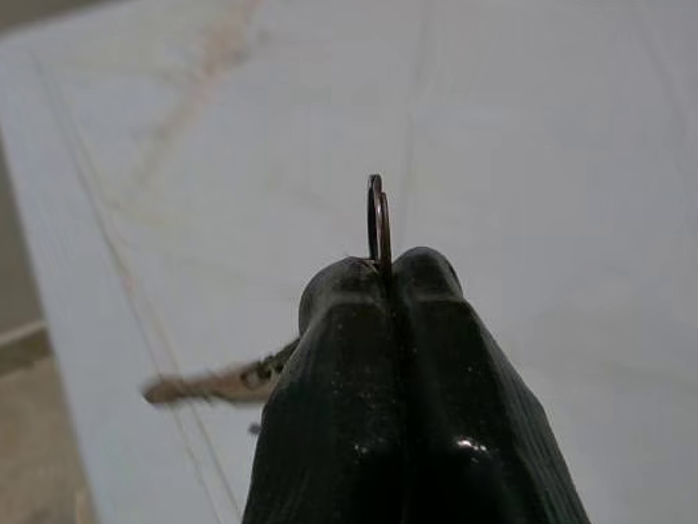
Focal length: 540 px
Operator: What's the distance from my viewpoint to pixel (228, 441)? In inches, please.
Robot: 5.9
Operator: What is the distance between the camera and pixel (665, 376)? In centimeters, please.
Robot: 15.8
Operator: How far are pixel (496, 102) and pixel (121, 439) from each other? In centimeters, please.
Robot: 20.6
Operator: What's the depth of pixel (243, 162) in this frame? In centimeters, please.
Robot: 23.0
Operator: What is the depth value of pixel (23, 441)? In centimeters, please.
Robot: 89.2
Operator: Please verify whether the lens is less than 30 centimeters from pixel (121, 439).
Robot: Yep
